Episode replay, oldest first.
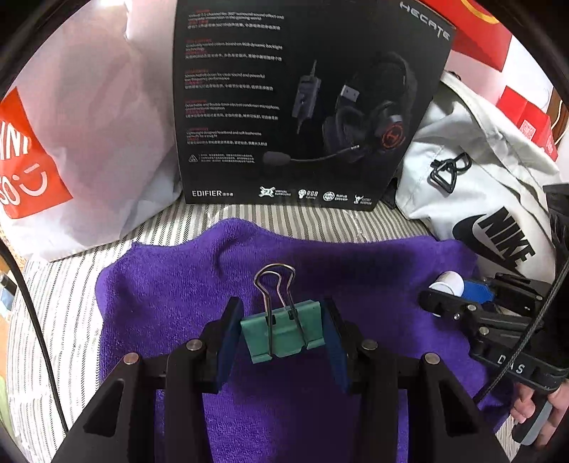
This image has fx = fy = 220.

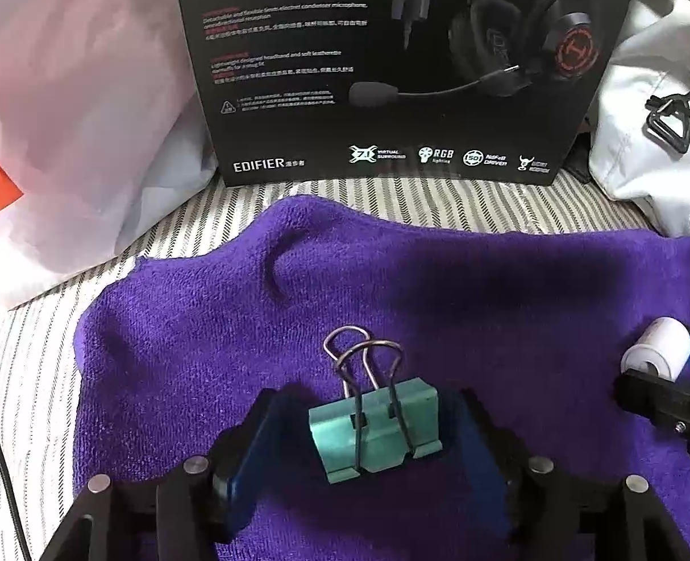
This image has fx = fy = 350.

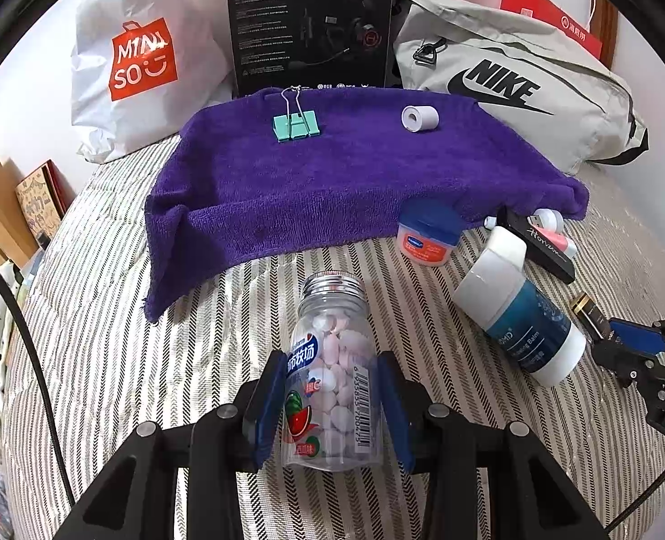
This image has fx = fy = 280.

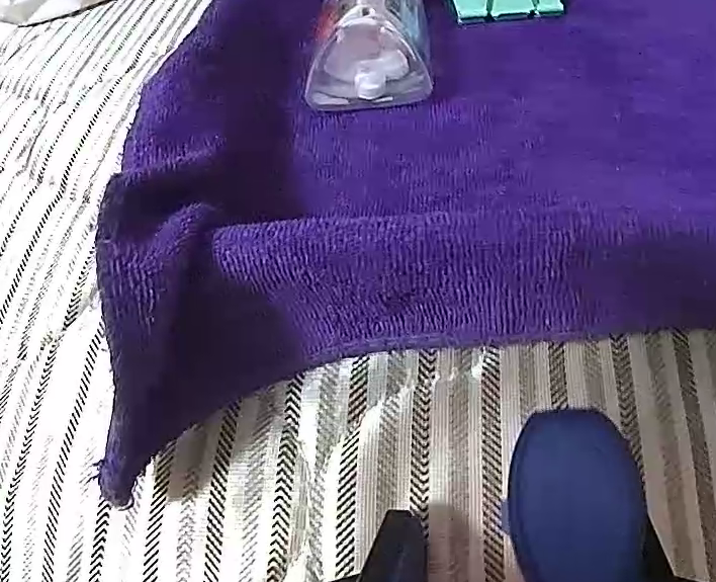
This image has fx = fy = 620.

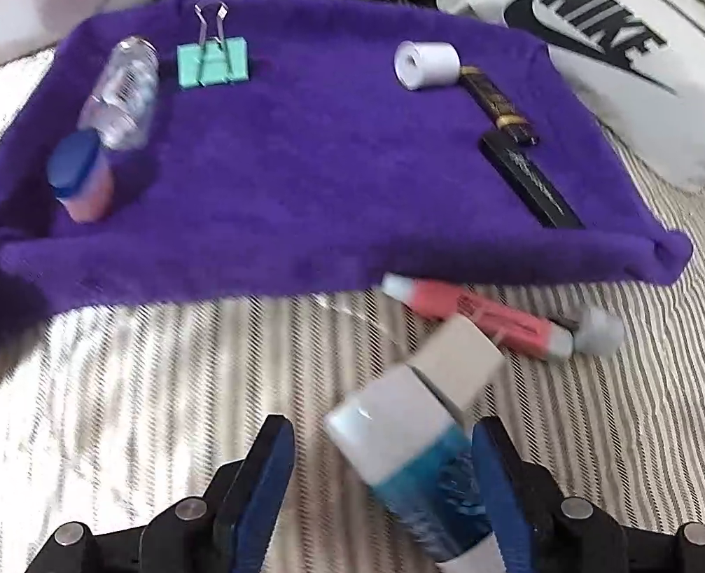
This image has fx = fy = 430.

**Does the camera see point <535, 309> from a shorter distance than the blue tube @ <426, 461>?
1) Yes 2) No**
2

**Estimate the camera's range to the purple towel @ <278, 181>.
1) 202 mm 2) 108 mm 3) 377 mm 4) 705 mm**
1

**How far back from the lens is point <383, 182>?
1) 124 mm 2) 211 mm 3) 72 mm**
2

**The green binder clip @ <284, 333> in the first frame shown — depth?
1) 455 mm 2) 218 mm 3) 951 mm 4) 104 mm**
4

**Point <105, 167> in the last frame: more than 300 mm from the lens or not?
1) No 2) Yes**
1

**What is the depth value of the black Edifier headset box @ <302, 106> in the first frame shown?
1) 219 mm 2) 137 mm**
2

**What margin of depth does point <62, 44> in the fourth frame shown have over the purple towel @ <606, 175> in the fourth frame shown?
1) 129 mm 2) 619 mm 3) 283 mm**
1

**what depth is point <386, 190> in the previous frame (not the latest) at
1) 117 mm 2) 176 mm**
2

